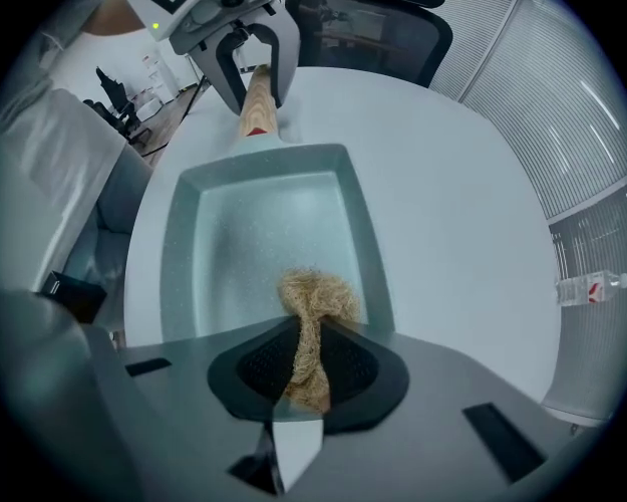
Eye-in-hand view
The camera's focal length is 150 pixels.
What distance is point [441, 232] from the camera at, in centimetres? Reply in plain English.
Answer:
Point [441, 232] sits about 11.8cm away.
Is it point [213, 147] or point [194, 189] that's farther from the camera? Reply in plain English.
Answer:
point [213, 147]
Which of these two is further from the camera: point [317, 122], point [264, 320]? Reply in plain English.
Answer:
Point [317, 122] sits farther back.
